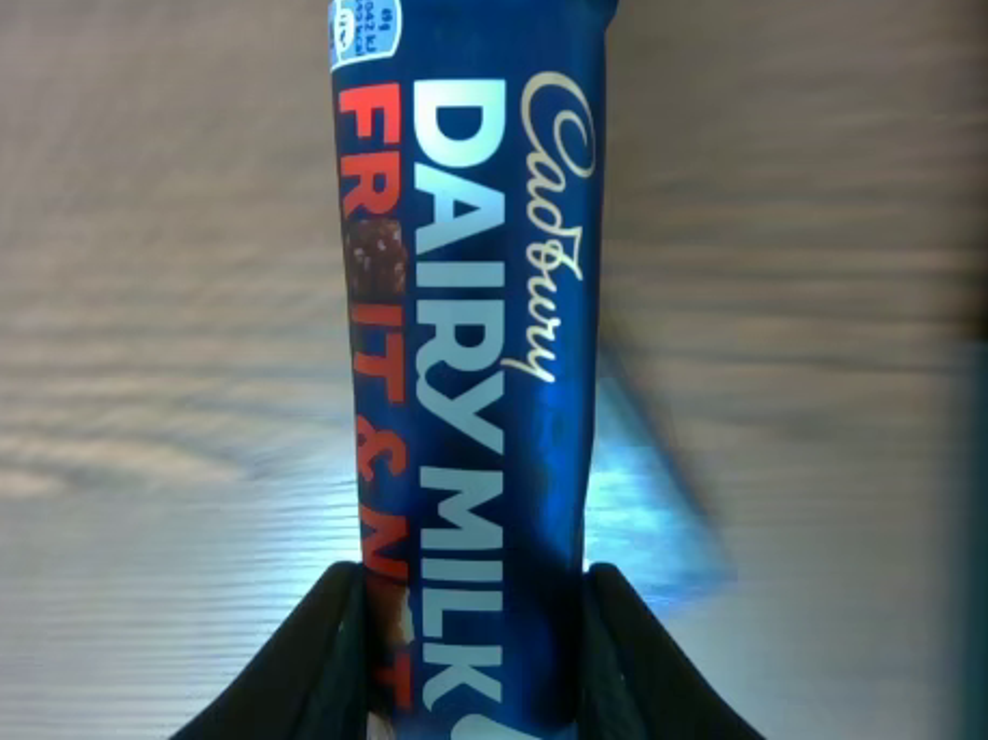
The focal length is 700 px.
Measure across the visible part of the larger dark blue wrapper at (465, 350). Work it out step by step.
Physical size ≈ 2.8 cm
Opposite edges: (352, 350), (594, 350)
Apparent size = 594 - 352 = 242 px
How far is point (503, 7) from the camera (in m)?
0.073
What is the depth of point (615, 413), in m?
0.208
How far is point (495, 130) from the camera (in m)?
0.074
